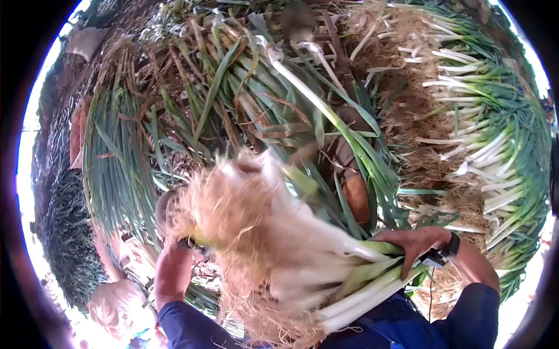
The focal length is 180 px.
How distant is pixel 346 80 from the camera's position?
545 millimetres

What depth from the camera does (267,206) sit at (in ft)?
0.565

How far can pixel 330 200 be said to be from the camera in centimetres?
47.4

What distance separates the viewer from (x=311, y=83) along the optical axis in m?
0.498

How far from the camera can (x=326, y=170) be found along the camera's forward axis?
503mm

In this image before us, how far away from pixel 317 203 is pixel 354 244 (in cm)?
21.1

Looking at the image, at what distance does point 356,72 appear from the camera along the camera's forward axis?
2.786ft

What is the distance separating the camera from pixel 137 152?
1.492 feet

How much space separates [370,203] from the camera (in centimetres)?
46.8

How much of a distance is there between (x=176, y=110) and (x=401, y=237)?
78.9 cm

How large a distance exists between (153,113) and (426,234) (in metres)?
0.890

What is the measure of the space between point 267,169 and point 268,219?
0.053 metres

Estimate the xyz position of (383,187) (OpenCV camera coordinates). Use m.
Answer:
(0.242, 0.026, 0.429)

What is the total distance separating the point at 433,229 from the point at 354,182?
0.796 ft

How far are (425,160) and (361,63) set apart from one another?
64.7 centimetres

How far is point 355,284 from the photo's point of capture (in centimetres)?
23.0

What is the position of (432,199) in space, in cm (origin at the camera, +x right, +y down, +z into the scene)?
(68.0, 10.5, 66.8)

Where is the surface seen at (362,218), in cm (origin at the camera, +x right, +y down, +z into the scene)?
(18.9, 11.0, 44.7)
